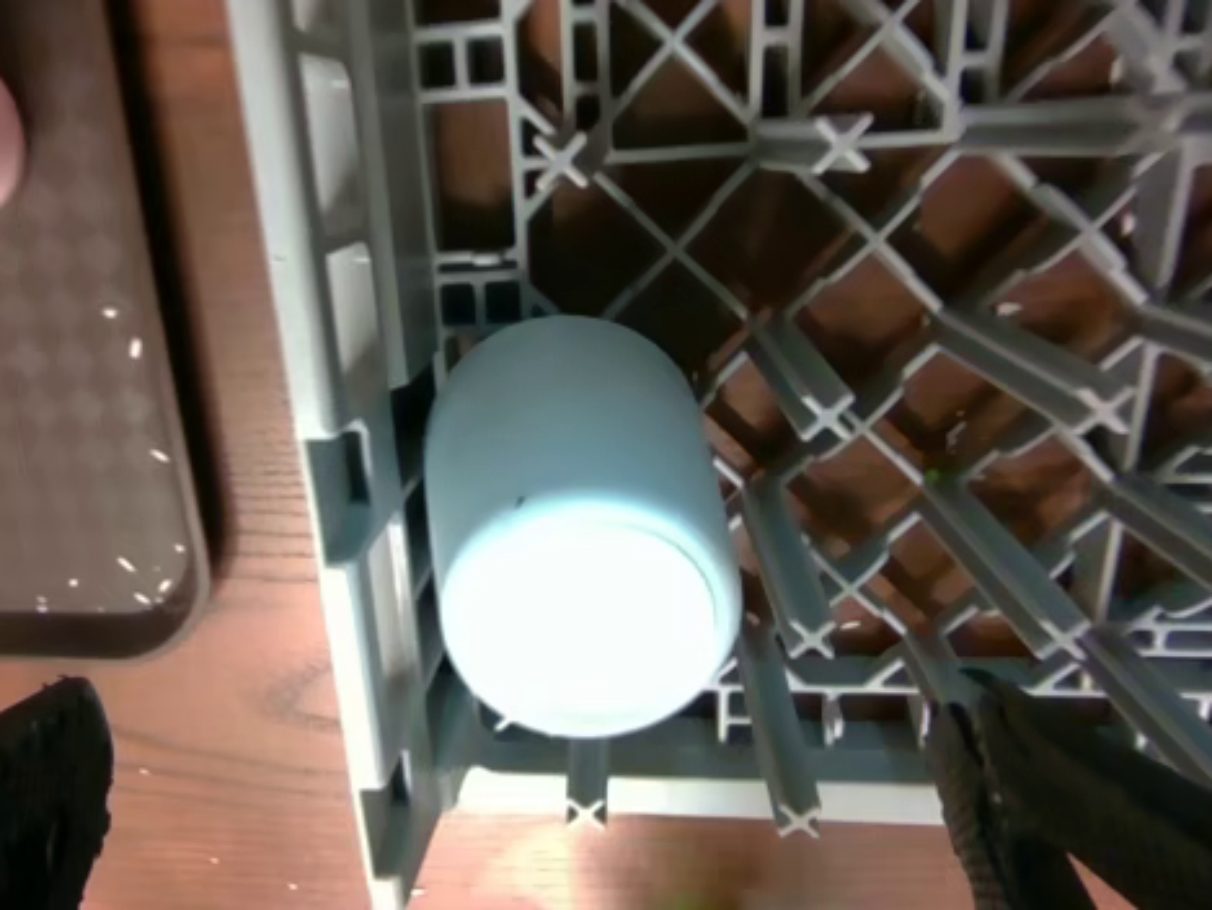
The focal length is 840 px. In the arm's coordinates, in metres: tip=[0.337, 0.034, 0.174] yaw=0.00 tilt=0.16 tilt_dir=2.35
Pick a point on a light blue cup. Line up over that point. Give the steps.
Light blue cup: pixel (574, 539)
Where the gripper would land: (541, 536)
Error right in the picture ≈ 0.006 m
Error up in the picture ≈ 0.000 m
Picture right, in the arm's axes = (cos(yaw), sin(yaw)) = (cos(0.00), sin(0.00)) = (1.000, 0.000)
Picture up, in the arm's axes = (-sin(yaw), cos(yaw)) = (0.000, 1.000)
Move = error right * picture right + error up * picture up = 0.006 * (1.000, 0.000) + 0.000 * (0.000, 1.000) = (0.006, 0.000) m
New position = tip + move = (0.337, 0.034) + (0.006, 0.000) = (0.343, 0.034) m
Distance to move = sqrt(0.006^2 + 0.000^2) = 0.006 m
Lined up already (within 0.02 m)? 0.006 < 0.02, so yes
